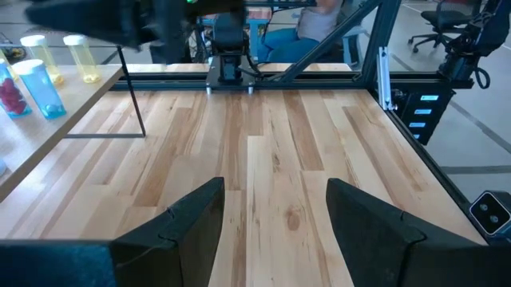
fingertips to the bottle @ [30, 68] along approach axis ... 7 in
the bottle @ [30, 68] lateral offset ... left: 10 in
